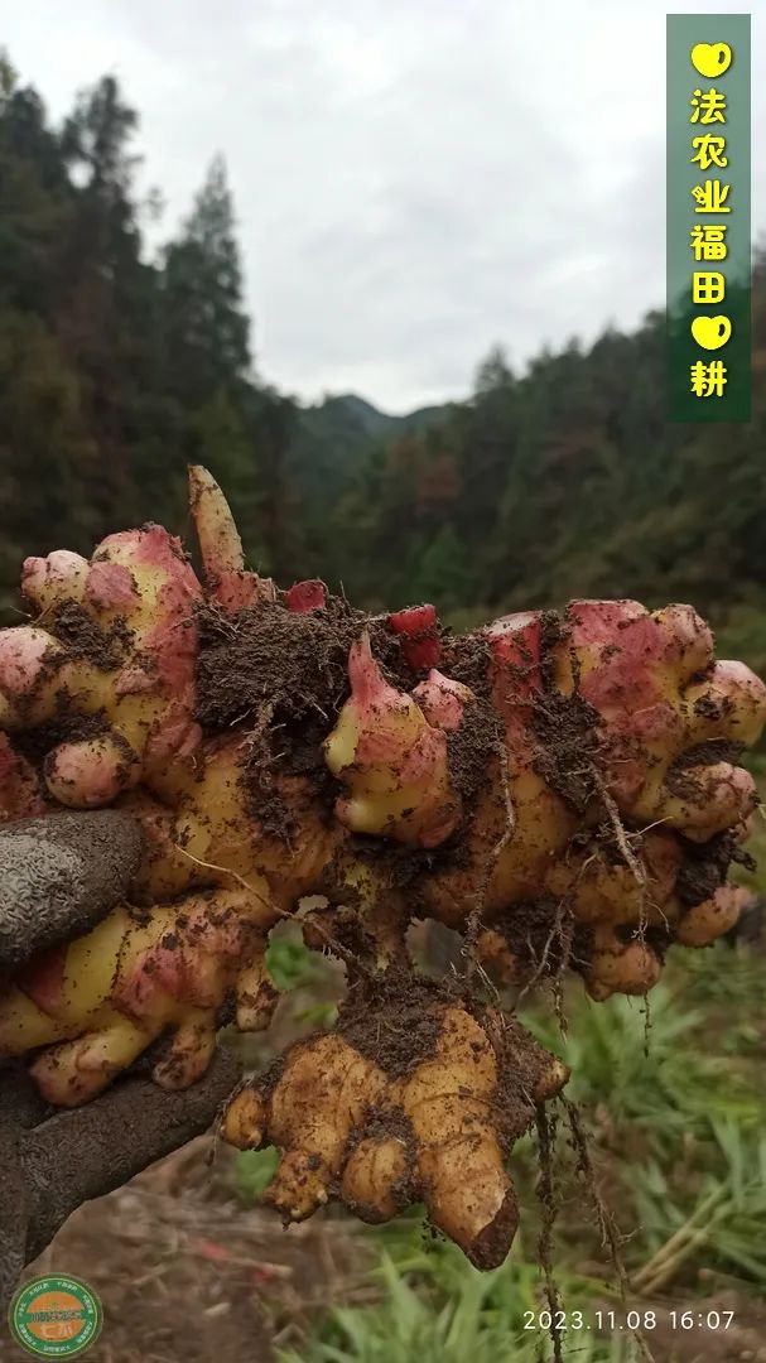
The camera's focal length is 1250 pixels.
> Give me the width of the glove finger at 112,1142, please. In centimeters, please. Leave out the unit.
2.5
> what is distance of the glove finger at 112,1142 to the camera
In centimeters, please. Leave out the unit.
37.0
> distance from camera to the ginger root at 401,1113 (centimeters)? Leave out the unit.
34.3
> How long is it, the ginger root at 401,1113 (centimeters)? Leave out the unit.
9.3
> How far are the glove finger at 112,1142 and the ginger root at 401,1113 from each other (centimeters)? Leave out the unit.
9.2
